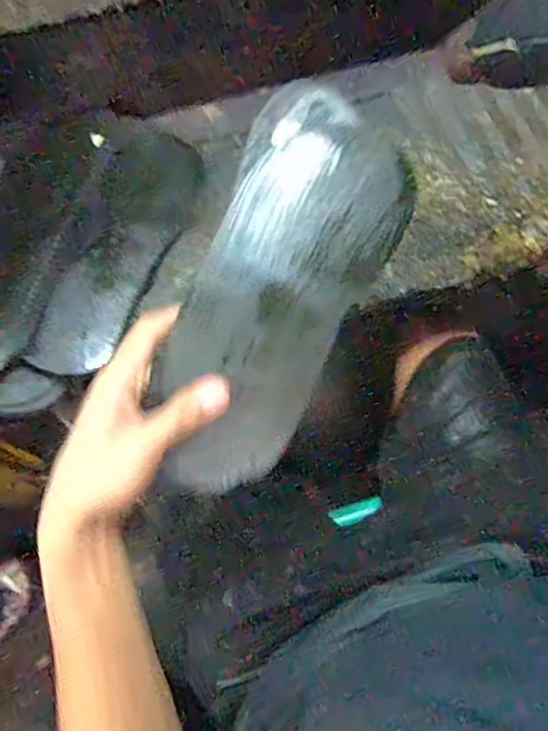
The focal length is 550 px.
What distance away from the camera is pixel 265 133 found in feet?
1.236

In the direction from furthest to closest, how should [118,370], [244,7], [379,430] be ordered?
1. [244,7]
2. [379,430]
3. [118,370]

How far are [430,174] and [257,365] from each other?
1.078ft

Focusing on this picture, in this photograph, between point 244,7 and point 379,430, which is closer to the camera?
point 379,430

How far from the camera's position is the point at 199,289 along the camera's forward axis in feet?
1.211

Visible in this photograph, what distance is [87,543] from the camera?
13.95 inches

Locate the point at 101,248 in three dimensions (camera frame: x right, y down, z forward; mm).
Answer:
(-160, -108, 511)

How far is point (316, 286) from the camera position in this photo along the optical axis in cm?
37.5

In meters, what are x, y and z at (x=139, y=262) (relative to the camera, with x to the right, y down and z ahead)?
(-0.126, -0.096, 0.519)

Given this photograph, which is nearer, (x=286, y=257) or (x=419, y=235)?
(x=286, y=257)

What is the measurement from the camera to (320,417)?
38.2 cm

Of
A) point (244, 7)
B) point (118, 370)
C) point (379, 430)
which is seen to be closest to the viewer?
point (118, 370)

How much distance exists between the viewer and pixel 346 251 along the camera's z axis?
37.8 cm

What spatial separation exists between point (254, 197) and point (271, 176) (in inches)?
0.69

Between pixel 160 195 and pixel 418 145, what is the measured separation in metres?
0.274

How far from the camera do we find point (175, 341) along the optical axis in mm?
370

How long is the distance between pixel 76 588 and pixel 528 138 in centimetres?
59.8

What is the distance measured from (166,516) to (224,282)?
6.34 inches

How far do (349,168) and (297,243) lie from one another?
65 mm

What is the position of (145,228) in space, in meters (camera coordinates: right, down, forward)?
(-0.124, -0.132, 0.534)

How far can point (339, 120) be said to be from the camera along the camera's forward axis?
386mm

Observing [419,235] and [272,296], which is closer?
[272,296]

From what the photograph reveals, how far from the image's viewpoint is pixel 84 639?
1.149 feet
